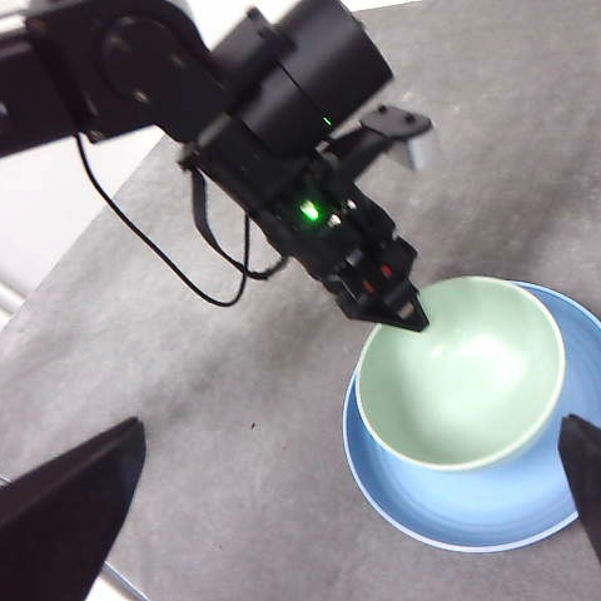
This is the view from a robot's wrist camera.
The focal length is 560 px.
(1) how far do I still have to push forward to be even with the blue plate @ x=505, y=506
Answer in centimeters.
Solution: About 18 cm
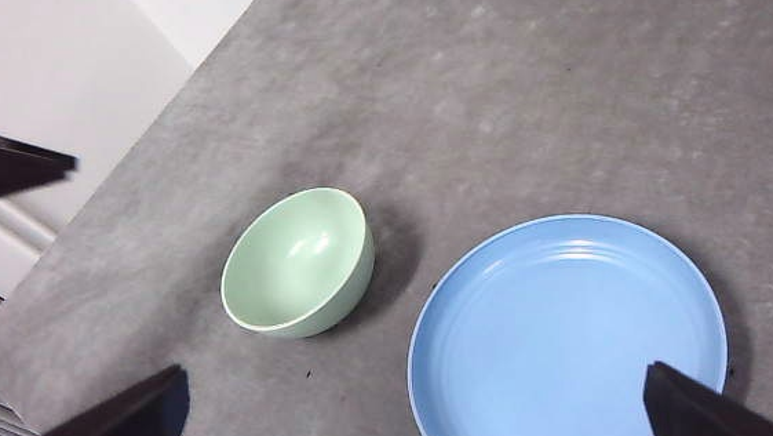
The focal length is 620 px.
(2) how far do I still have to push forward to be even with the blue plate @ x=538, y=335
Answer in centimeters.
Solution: About 26 cm
